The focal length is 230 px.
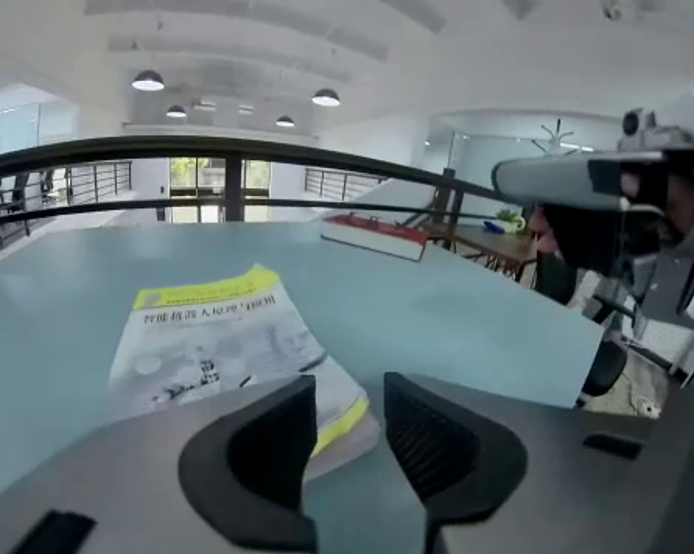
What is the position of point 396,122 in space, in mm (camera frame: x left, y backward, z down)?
(-961, -4054, -3065)

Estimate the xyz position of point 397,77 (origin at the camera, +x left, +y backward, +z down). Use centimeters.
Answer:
(-97.3, -365.7, -391.2)

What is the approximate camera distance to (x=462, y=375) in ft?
0.766

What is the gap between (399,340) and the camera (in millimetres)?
282

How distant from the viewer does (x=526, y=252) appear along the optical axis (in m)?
0.992

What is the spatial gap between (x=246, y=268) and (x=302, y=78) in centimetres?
600.2

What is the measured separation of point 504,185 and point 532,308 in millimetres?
409

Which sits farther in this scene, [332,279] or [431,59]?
[431,59]

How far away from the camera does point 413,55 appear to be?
126.98 inches

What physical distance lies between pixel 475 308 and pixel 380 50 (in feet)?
17.755

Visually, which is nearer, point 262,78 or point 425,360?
point 425,360

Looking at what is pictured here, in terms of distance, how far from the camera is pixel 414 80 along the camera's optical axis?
338.9 centimetres

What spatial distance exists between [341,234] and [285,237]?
0.491ft

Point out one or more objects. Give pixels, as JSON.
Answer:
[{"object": "book", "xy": [209, 340]}]

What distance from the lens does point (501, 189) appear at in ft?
0.419

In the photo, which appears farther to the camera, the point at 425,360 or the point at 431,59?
the point at 431,59

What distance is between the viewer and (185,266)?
1.238ft

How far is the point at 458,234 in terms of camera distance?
3.882ft
